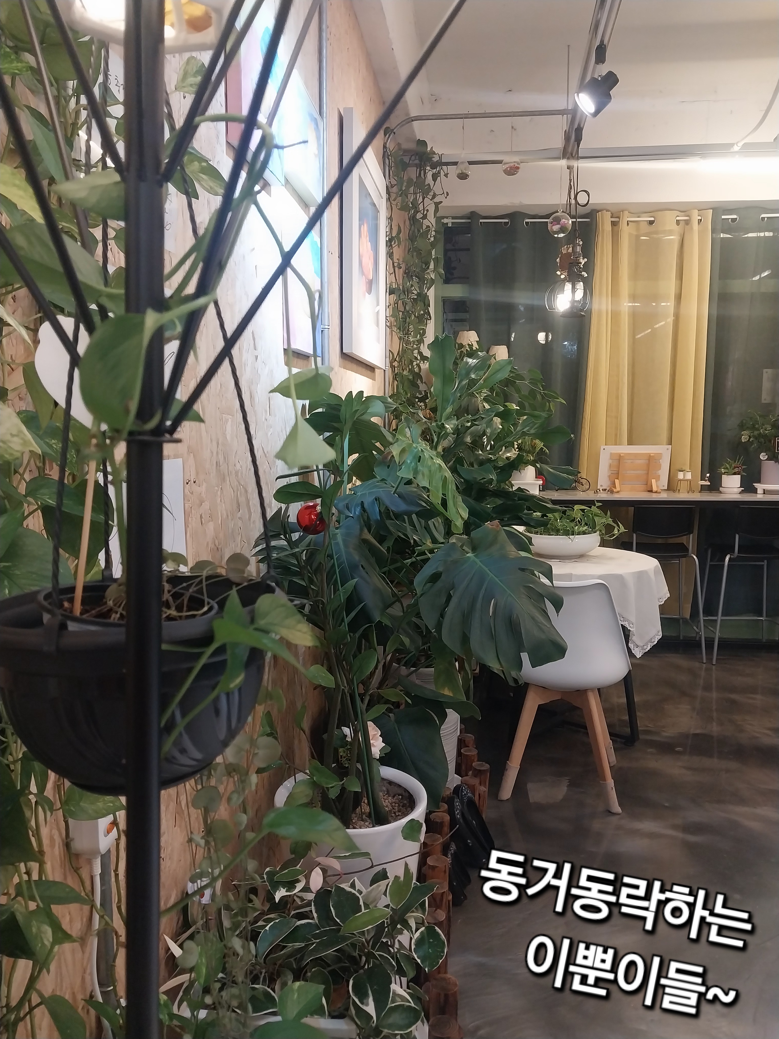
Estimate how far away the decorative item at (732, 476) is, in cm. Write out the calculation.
Opposite edges: (731, 459), (731, 494)
Actual size: about 21.6 cm
Apparent size = 494 - 459 = 35 px
Focal length: about 780 px
Distance from the camera = focal length * actual size / apparent size = 780 * 21.6 / 35 = 481.4 cm
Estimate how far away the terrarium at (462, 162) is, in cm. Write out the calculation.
Opposite edges: (464, 119), (456, 177)
Actual size: about 26.0 cm
Apparent size = sqrt((464 - 456)^2 + (177 - 119)^2) = 59 px
Distance from the camera = focal length * actual size / apparent size = 780 * 26.0 / 59 = 343.7 cm
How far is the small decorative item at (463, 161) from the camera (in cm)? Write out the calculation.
Opposite edges: (463, 119), (462, 180)
Actual size: about 27.1 cm
Apparent size = sqrt((463 - 462)^2 + (180 - 119)^2) = 61 px
Distance from the camera = focal length * actual size / apparent size = 780 * 27.1 / 61 = 346.5 cm
